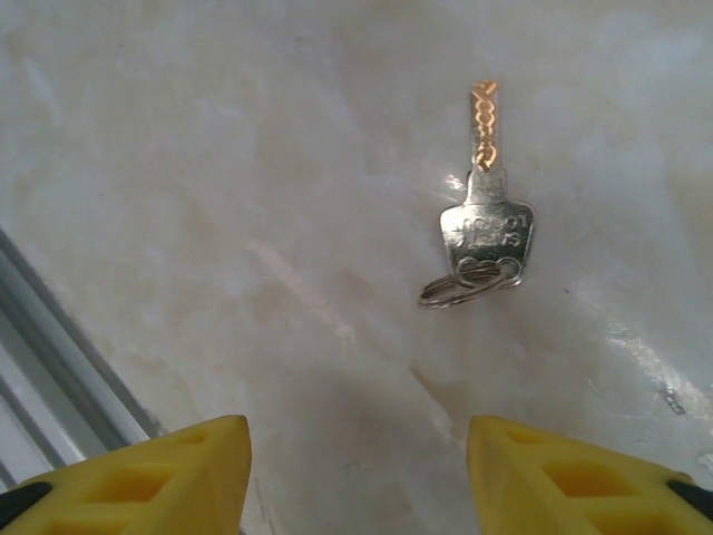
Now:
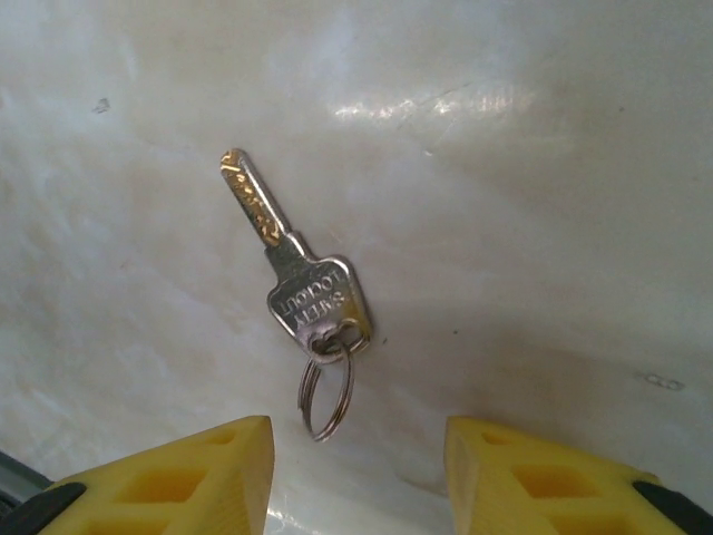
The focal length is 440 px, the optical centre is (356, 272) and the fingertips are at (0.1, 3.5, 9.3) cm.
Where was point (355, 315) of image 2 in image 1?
[520, 259]
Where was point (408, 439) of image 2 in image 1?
[449, 346]
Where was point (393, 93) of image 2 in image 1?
[680, 117]
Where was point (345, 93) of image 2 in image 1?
[647, 87]
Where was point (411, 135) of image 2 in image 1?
[663, 148]
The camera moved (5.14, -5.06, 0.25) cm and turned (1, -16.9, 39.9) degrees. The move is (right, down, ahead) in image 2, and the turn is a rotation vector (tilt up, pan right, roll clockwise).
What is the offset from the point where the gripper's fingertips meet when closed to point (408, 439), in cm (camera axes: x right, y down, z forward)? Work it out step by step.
Same point in image 1: (449, 346)
Lens distortion: small
With the camera's turn undone = (449, 346) rotated by (-1, 16.9, -39.9) degrees = (621, 229)
Disparity in x = 621 - 408 = 213 px
Pixels from centre = 621 - 356 = 265 px
Depth = (focal length × move right - pixels from centre × move ahead) / disparity = (440 × 5.14 - 265 × 0.25) / 213 = (2261.6 - 66.25) / 213 = 2195.35 / 213 = 10.3 cm
Right of the camera = (x - centre x) × depth / focal length = (408 - 356) × 10.3 / 440 = 1.2 cm
Down from the camera = (y - centre y) × depth / focal length = (439 - 272) × 10.3 / 440 = 3.9 cm
Offset = (right, down, depth) - fingertips = (1.2, 3.9, 10.3) - (0.1, 3.5, 9.3) = (1.1, 0.4, 1.0) cm
Would closing now pinch that exact spot? maybe
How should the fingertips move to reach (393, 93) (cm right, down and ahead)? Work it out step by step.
Same point in image 1: (680, 117)
Lens distortion: small
With the camera's turn undone = (680, 117) rotated by (-1, 16.9, -39.9) degrees = (677, -176)
Disparity in x = 677 - 393 = 284 px
Pixels from centre = 677 - 356 = 321 px
Depth = (focal length × move right - pixels from centre × move ahead) / disparity = (440 × 5.14 - 321 × 0.25) / 284 = (2261.6 - 80.25) / 284 = 2181.35 / 284 = 7.7 cm
Right of the camera = (x - centre x) × depth / focal length = (393 - 356) × 7.7 / 440 = 0.6 cm
Down from the camera = (y - centre y) × depth / focal length = (93 - 272) × 7.7 / 440 = -3.1 cm
Offset = (right, down, depth) - fingertips = (0.6, -3.1, 7.7) - (0.1, 3.5, 9.3) = (0.5, -6.6, -1.6) cm
Would closing now pinch that exact spot? no
